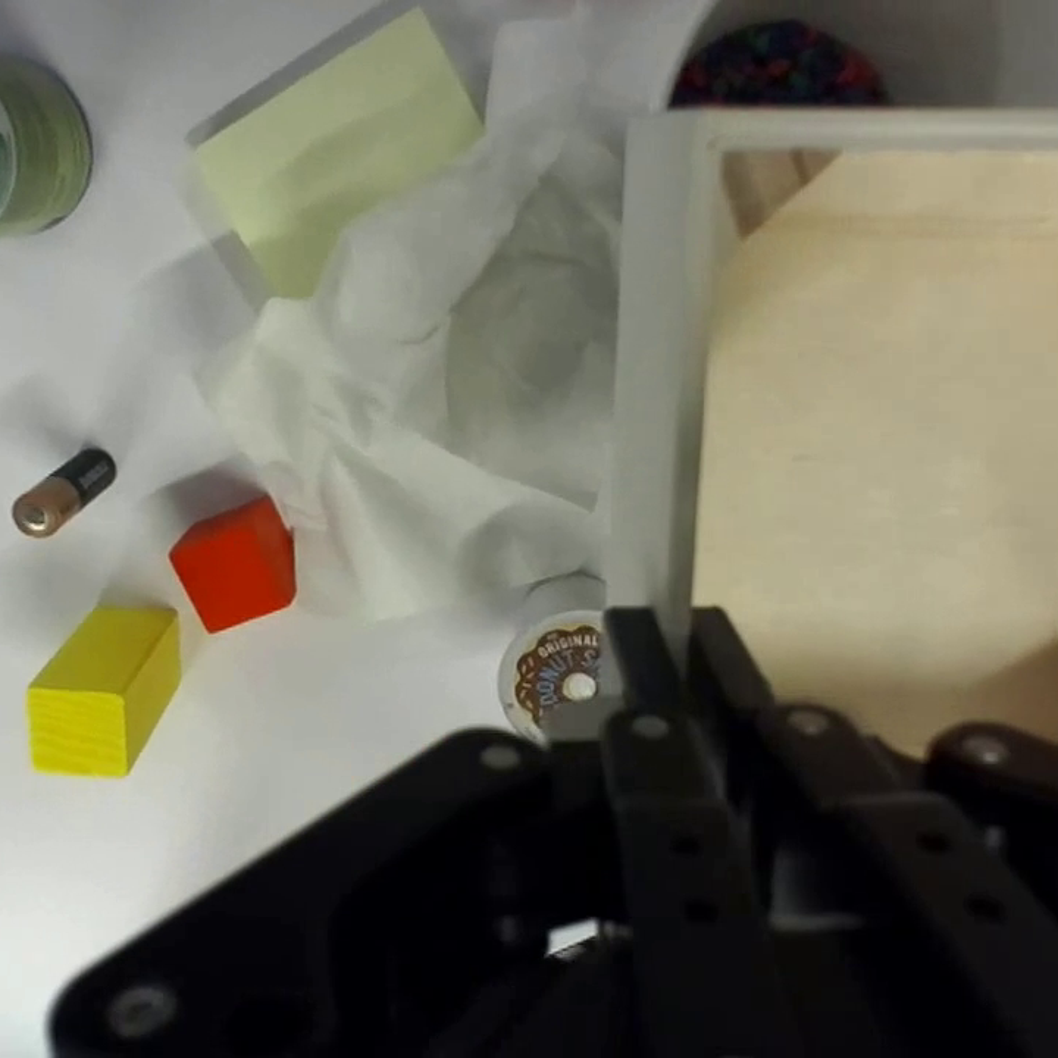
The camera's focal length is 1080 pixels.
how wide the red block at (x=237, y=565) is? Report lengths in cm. 3.5 cm.
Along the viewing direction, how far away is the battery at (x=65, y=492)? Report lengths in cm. 30.3 cm.
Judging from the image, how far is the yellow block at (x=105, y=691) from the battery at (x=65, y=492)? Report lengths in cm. 5.7 cm.
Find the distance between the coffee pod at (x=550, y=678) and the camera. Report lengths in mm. 316 mm.
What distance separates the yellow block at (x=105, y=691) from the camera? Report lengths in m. 0.302 m.
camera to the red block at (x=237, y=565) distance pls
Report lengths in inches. 12.6 in.
